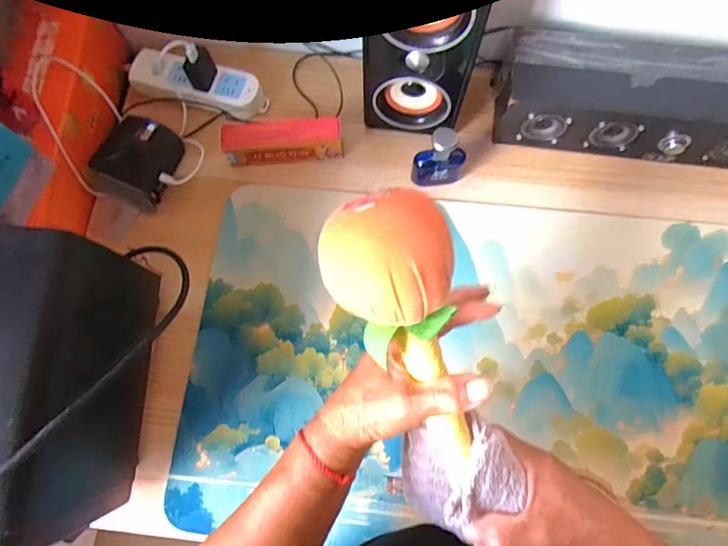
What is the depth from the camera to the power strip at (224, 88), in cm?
59.0
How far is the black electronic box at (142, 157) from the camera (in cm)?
55.3
